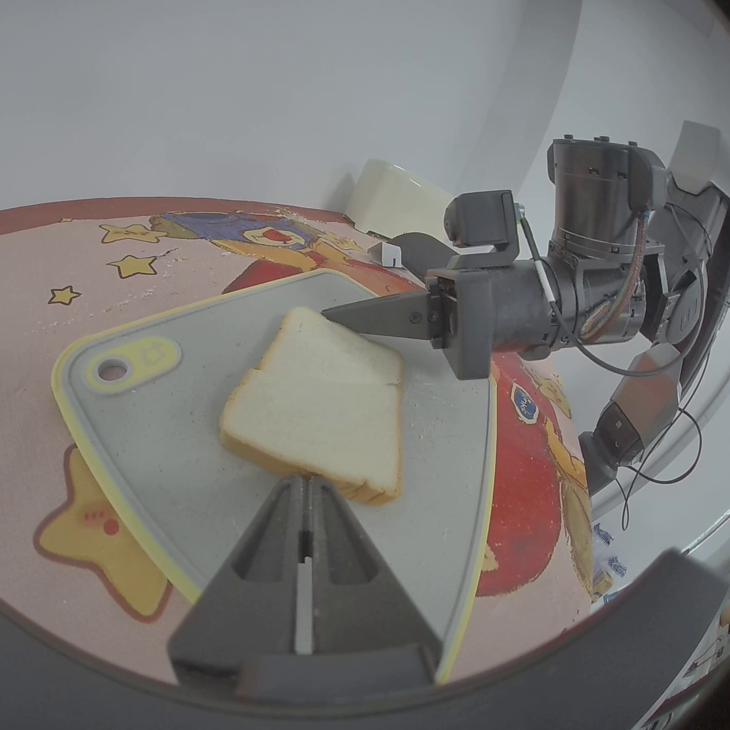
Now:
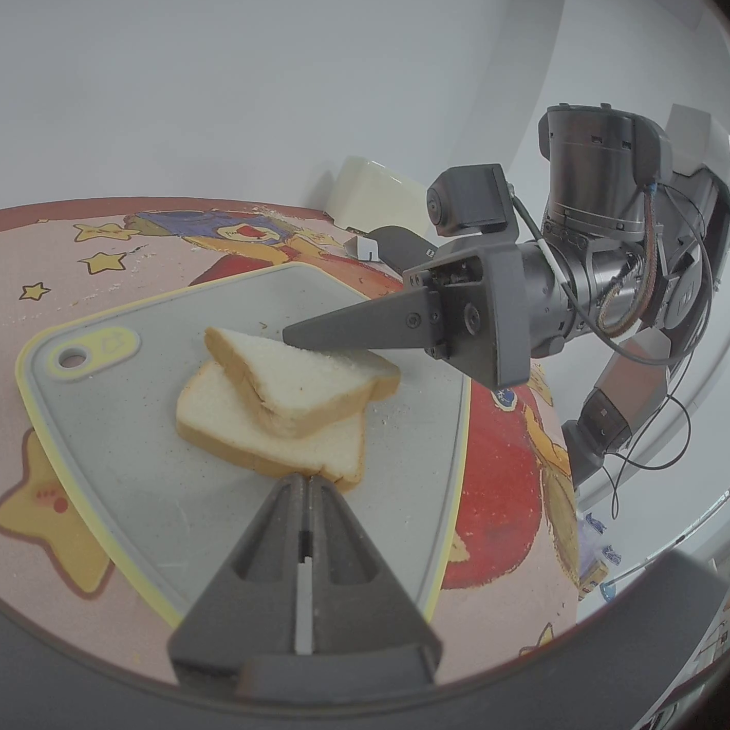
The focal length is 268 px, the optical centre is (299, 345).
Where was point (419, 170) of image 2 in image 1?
[437, 173]
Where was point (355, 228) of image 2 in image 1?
[377, 233]
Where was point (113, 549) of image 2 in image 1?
[172, 571]
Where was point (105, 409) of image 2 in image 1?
[151, 425]
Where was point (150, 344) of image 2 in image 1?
[192, 355]
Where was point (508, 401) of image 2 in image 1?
[530, 414]
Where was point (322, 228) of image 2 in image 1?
[345, 232]
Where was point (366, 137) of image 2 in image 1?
[386, 140]
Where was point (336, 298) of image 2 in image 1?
hidden
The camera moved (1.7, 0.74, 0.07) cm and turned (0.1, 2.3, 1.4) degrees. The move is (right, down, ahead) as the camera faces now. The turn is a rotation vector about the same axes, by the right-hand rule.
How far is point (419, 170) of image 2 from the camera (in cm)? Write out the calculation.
Same point in image 1: (437, 173)
Lens distortion: too large to triangulate
Estimated depth ≈ 93.1 cm
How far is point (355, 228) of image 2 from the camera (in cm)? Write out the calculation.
Same point in image 1: (377, 233)
Lens distortion: small
Corrected for the turn = (377, 233) rotated by (-0.1, -2.3, -1.4) degrees = (363, 233)
Disparity in x = 363 - 355 = 8 px, too small to triangulate
Estimated depth ≈ 55.5 cm
